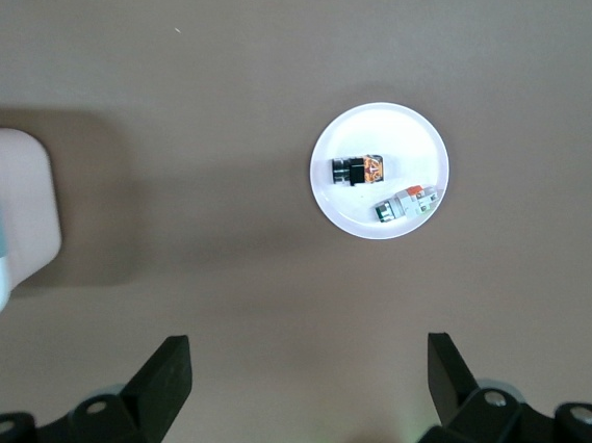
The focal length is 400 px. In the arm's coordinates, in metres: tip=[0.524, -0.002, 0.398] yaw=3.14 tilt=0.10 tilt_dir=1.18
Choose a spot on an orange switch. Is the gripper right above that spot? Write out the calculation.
Orange switch: at (358, 171)
Going straight down, the gripper lands at: (335, 179)
Gap right in the image ≈ 0.031 m
Gap up in the image ≈ 0.012 m
Image right, in the arm's axes = (cos(yaw), sin(yaw)) = (cos(3.14), sin(3.14)) = (-1.000, 0.002)
Image up, in the arm's axes = (-sin(yaw), cos(yaw)) = (-0.002, -1.000)
Move = gap right × image right + gap up × image up = 0.031 × (-1.000, 0.002) + 0.012 × (-0.002, -1.000) = (-0.031, -0.012) m
Target = tip + move = (0.524, -0.002) + (-0.031, -0.012) = (0.493, -0.014) m
Distance to move = √((-0.031)² + (-0.012)²) = 0.033 m
Lined up (within 0.02 m)? 0.033 ≥ 0.02, so no
